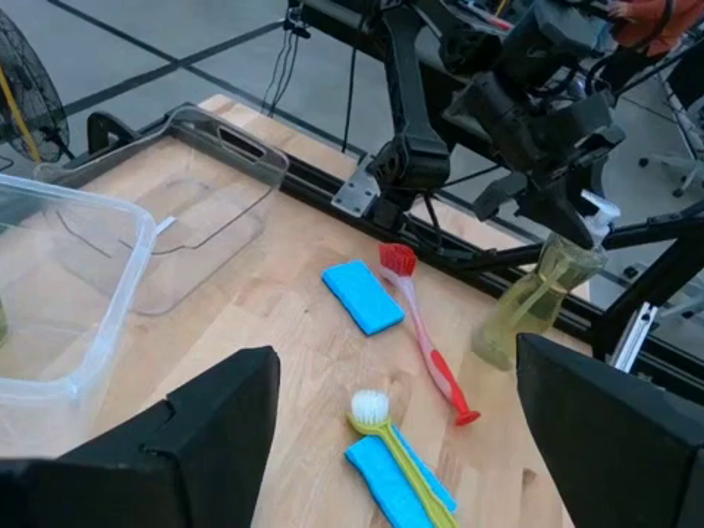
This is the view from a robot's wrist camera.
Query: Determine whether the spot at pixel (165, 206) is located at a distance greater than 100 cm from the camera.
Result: no
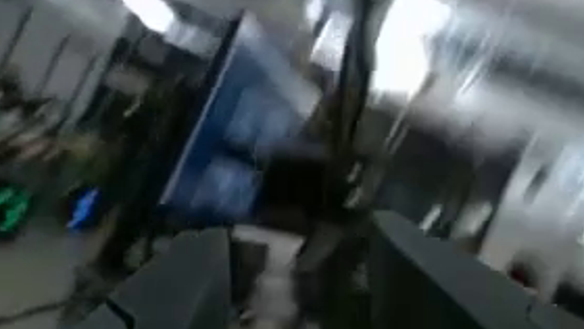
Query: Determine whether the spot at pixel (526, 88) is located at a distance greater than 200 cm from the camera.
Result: yes
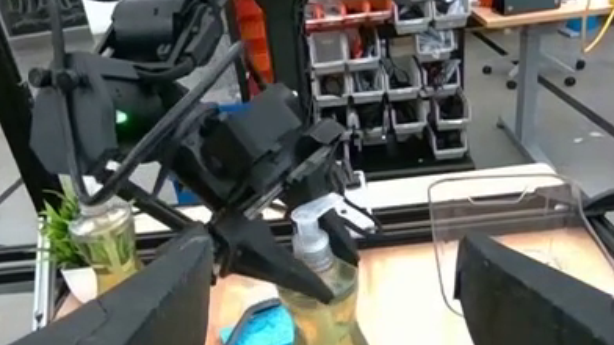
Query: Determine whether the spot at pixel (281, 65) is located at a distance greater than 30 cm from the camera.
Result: yes
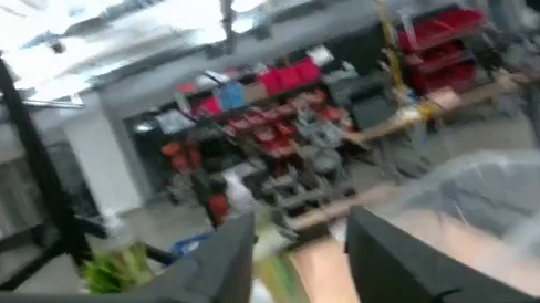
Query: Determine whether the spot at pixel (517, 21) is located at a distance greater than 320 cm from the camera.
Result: yes
